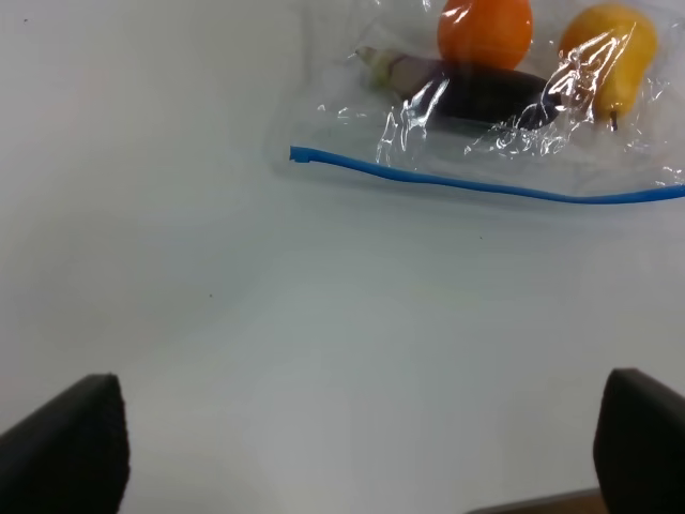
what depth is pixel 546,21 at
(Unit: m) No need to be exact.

0.44 m

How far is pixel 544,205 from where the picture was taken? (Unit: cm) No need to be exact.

38 cm

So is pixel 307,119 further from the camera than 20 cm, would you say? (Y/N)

Y

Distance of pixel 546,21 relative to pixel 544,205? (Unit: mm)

139 mm

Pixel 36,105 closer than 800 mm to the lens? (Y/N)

Y

